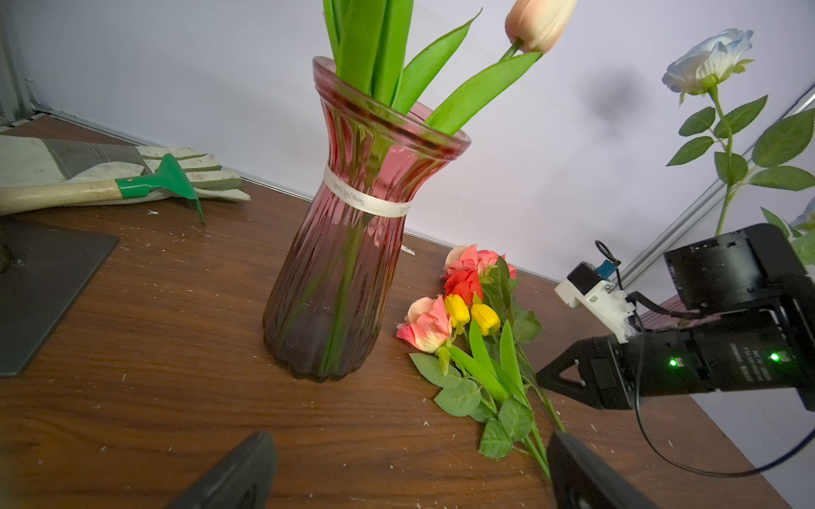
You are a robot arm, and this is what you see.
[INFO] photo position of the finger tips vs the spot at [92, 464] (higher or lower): higher
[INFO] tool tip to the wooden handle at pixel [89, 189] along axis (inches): 8.4
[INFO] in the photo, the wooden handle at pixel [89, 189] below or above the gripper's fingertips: above
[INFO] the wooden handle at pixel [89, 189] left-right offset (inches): 11.8 left
